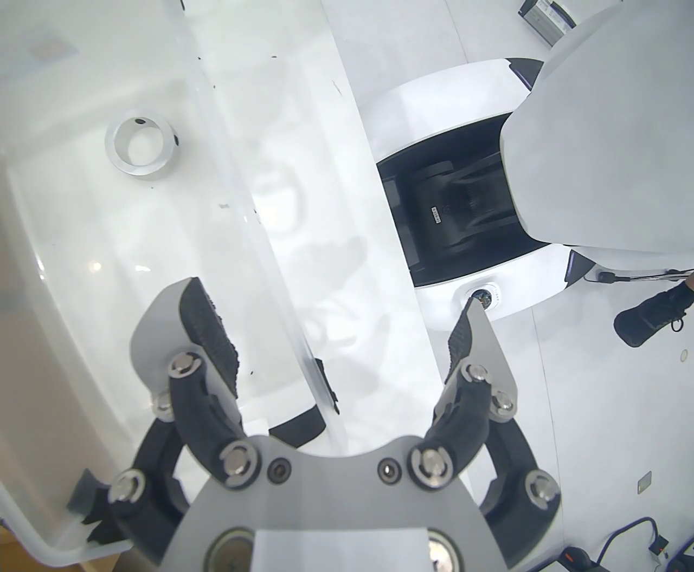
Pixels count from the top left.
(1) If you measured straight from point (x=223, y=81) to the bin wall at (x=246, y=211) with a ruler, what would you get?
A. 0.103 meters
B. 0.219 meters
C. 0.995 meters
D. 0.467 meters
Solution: A. 0.103 meters
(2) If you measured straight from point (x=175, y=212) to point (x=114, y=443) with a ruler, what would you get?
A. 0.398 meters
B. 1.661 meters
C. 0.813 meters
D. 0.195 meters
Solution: D. 0.195 meters
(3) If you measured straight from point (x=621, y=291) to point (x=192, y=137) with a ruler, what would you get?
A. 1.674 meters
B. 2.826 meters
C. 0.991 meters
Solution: A. 1.674 meters
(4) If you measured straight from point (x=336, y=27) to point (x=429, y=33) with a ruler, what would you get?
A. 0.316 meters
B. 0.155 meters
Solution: A. 0.316 meters
